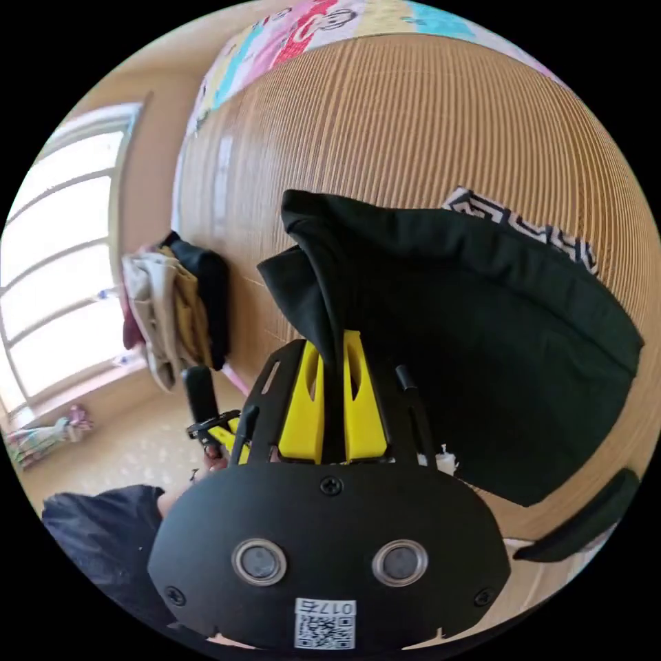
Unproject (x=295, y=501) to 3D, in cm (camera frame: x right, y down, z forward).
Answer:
(-0.9, 4.3, 4.0)

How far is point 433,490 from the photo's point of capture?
0.134ft

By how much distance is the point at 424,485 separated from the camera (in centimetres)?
4.2

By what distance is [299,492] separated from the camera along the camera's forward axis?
42mm

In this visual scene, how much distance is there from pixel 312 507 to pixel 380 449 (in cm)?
3.1

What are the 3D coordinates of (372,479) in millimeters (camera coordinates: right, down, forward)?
(12, 39, 45)

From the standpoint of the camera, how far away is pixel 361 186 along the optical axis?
161 millimetres

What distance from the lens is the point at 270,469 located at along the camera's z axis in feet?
0.156

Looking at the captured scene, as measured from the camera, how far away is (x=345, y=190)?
0.563 ft

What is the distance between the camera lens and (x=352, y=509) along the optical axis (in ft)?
0.127

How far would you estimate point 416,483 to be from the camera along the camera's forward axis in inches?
1.70

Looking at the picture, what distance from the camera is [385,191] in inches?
5.93

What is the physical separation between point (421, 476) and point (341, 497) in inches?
0.95

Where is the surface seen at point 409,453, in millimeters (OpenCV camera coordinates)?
(27, 40, 57)
